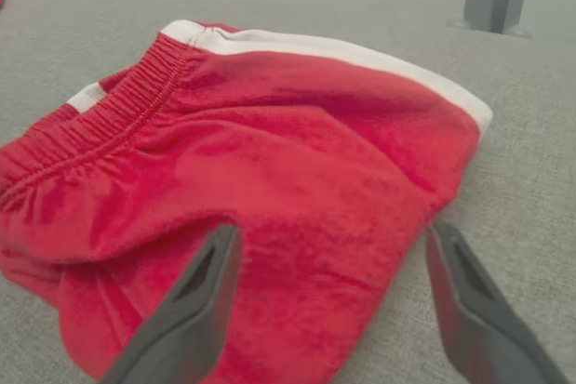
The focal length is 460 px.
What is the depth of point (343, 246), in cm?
13.9
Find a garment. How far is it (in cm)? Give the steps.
Pixel: (287, 135)
Opposite edges: (74, 360), (367, 49)
Span in pixels = sqrt((367 - 74)^2 + (360 - 49)^2) = 427 px
True span: about 15.1 cm
Depth = focal length * true span / span in pixels = 460 * 15.1 / 427 = 16.3 cm
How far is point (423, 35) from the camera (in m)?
0.331
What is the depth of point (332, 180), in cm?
15.0
